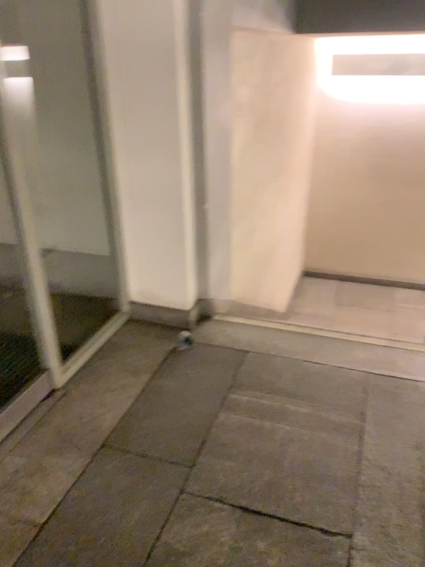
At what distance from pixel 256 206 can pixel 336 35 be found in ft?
6.13

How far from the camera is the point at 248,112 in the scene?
8.44 feet

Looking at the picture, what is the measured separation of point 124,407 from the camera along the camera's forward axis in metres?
1.97

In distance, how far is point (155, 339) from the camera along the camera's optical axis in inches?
97.0

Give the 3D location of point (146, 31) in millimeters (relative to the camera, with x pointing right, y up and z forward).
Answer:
(-285, 1072, 2064)

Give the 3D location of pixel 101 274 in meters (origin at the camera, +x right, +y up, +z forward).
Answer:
(-0.64, 0.02, 2.78)

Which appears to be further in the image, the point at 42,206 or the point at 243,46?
the point at 42,206

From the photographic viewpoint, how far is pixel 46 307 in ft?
6.80

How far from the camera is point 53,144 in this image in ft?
8.12

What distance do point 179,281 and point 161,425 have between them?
0.85 m

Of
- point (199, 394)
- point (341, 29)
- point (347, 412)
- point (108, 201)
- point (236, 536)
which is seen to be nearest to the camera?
point (236, 536)

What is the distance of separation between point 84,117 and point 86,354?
47.0 inches

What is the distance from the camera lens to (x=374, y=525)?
1.46 metres

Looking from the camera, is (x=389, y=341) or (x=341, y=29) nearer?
(x=389, y=341)

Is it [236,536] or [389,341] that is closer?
[236,536]

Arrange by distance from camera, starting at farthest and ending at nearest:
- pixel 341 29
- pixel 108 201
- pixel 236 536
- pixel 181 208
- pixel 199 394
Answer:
1. pixel 341 29
2. pixel 108 201
3. pixel 181 208
4. pixel 199 394
5. pixel 236 536

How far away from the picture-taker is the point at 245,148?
264 centimetres

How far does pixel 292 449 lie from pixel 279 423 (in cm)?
14

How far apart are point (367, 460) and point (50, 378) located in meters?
1.33

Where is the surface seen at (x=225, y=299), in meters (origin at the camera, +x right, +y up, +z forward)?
(0.09, -0.14, 3.00)

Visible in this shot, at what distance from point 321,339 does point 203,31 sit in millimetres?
1545

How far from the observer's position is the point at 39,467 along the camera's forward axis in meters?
1.70

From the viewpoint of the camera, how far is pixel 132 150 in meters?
2.22
